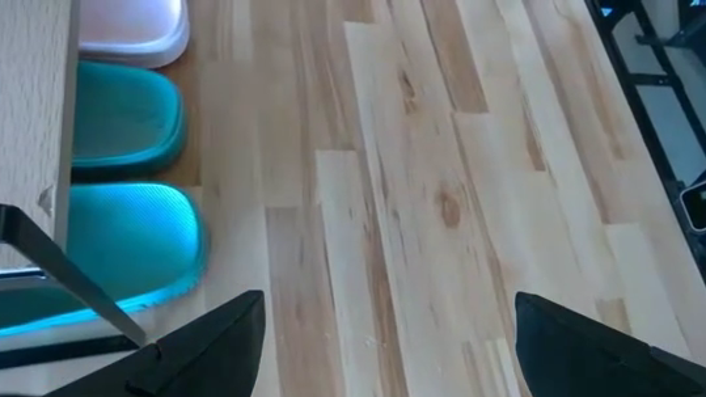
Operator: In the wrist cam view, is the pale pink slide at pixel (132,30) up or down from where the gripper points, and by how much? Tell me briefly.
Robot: About 95 mm up.
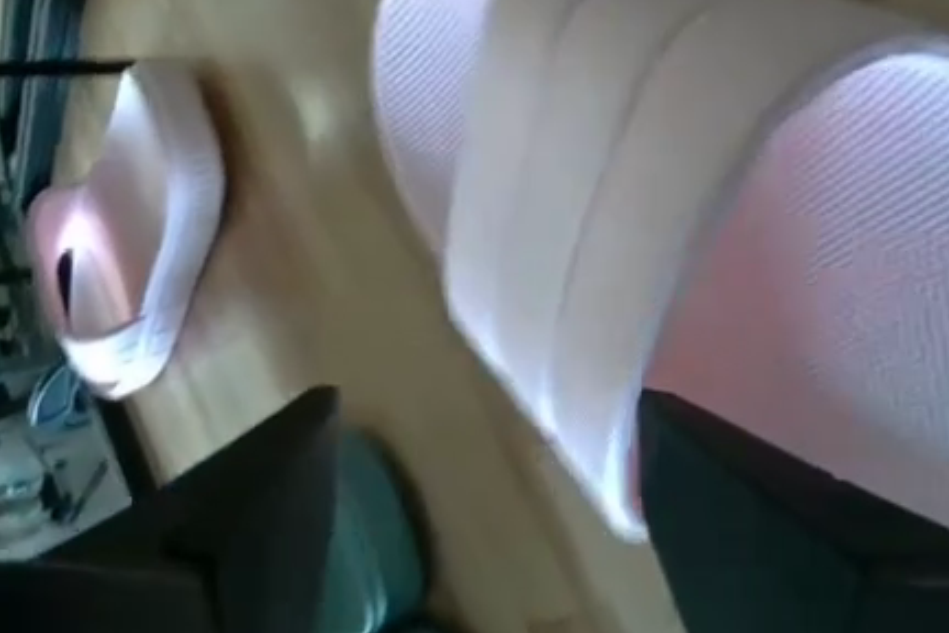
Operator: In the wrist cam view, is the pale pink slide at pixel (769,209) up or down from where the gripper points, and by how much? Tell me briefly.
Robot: About 25 mm up.
